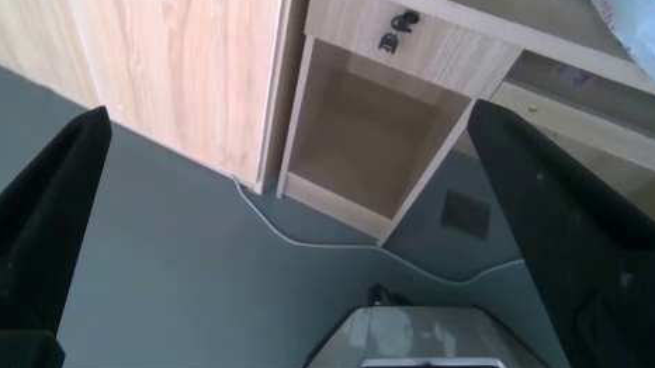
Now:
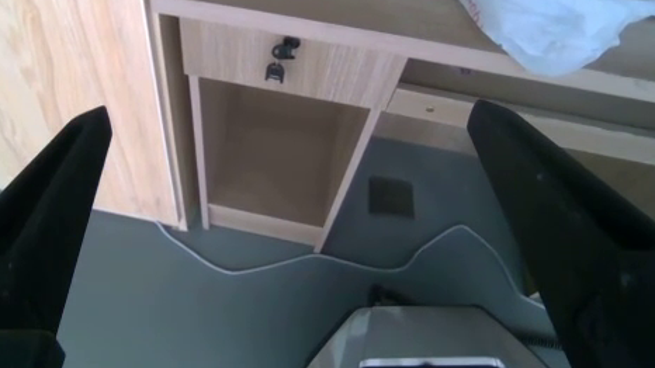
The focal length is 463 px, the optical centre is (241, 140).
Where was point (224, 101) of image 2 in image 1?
[325, 78]
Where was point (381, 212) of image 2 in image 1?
[453, 226]
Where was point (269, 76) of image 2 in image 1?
[382, 46]
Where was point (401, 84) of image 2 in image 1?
[509, 79]
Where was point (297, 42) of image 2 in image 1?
[417, 17]
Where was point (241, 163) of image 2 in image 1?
[326, 143]
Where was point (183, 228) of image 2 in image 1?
[258, 191]
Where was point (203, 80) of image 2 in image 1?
[318, 42]
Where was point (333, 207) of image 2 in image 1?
[407, 200]
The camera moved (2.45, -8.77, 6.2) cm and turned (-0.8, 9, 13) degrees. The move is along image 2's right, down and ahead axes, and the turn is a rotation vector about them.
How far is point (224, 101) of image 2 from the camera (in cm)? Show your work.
Match in image 1: (325, 78)
Lens distortion: small
With the camera's turn undone = (325, 78) rotated by (0.8, -9, -13) degrees = (236, 63)
Parallax in y = 63 - 101 = -38 px
Pixels from centre = 63 - 140 = -77 px
Depth = (focal length · move down - pixels from centre · move ahead) / parallax = (463 · (-8.77) - (-77) · 6.2) / (-38) = (-4060.51 - (-477.4)) / (-38) = -3583.11 / (-38) = 94.3 cm
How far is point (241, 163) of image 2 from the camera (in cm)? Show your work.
Match in image 1: (326, 143)
Lens distortion: small
With the camera's turn undone = (326, 143) rotated by (0.8, -9, -13) degrees = (251, 126)
Parallax in y = 126 - 163 = -37 px
Pixels from centre = 126 - 140 = -14 px
Depth = (focal length · move down - pixels from centre · move ahead) / parallax = (463 · (-8.77) - (-14) · 6.2) / (-37) = (-4060.51 - (-86.8)) / (-37) = -3973.71 / (-37) = 107.4 cm
